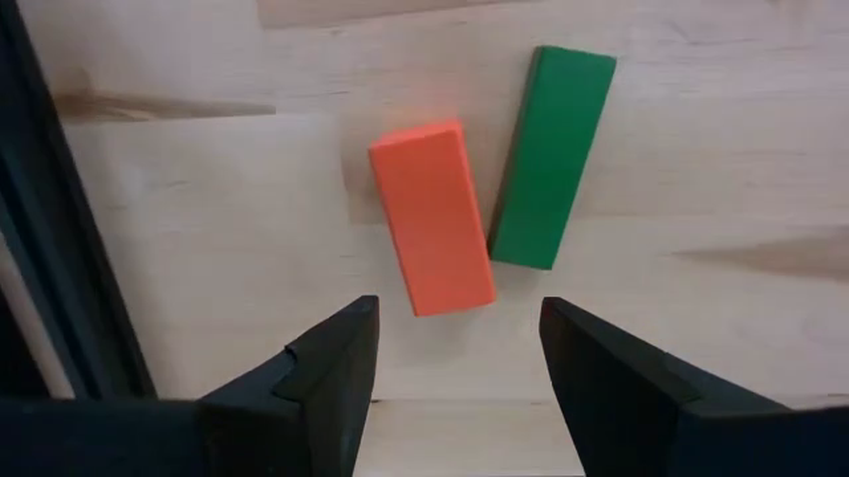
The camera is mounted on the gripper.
[request] Checking alignment with the orange block at [419, 164]: does the arm go left or right?
[reply] To center on the orange block at [419, 164], the arm must translate left.
[request] Which way is the green block at [571, 78] from the fingertips, left or right, and how far?
[reply] Compared with the fingertips, the green block at [571, 78] sits off to the side by 3.6 cm to the right.
[request] What's the approach distance from the fingertips to the green block at [571, 78]?
[reply] The approach depth from the fingertips to the green block at [571, 78] is about 5.0 cm.
[request] vertical distance from gripper axis to the green block at [571, 78] (tool frame)?
[reply] The up/down offset of the green block at [571, 78] from the tool axis, in the end effector's frame, is 5.8 cm up.
[request] Which way, up or down in the wrist camera picture, should the jaws move so they point straight at the orange block at [419, 164]?
[reply] For the jaws to point directly at the orange block at [419, 164], the camera frame direction is up.
